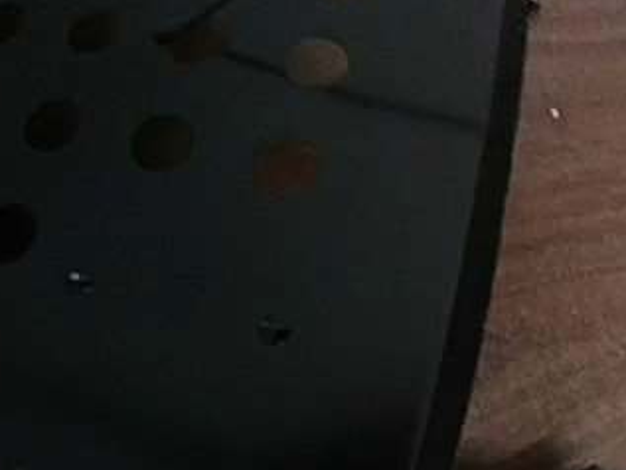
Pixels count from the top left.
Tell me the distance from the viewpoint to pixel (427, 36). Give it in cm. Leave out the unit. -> 23.2
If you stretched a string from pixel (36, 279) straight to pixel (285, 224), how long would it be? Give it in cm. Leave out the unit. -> 8.3
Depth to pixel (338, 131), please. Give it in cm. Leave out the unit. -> 21.9
